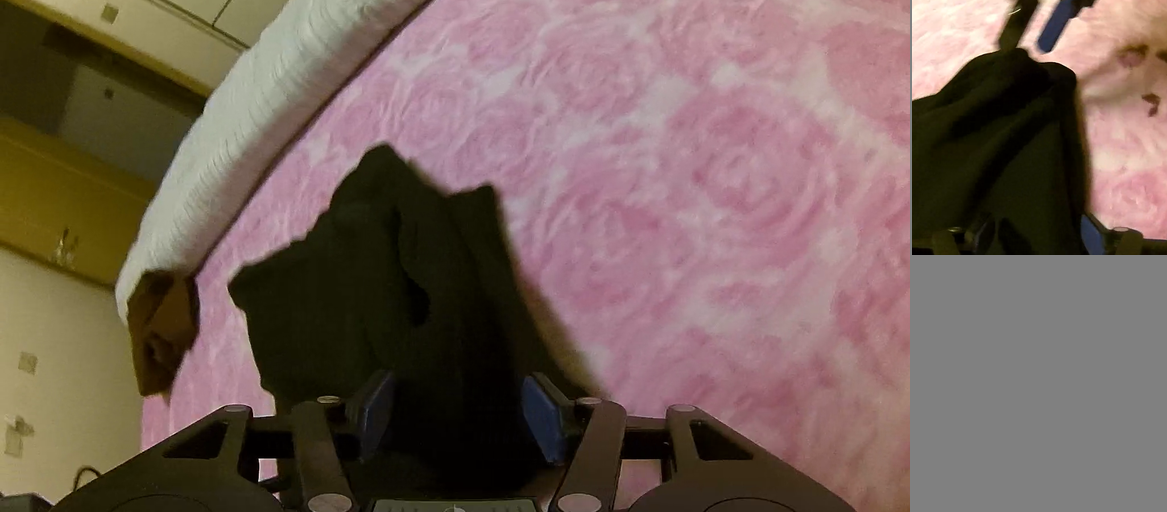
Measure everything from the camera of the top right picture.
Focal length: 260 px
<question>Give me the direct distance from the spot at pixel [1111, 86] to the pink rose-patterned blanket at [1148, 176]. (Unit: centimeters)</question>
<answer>10.5 cm.</answer>
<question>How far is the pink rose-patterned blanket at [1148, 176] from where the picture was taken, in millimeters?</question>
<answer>216 mm.</answer>
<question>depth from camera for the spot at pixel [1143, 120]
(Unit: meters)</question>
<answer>0.245 m.</answer>
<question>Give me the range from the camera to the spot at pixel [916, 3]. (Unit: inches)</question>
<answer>22.2 in.</answer>
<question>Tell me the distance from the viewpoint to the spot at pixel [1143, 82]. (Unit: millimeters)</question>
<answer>266 mm.</answer>
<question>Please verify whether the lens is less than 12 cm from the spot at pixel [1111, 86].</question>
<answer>No.</answer>
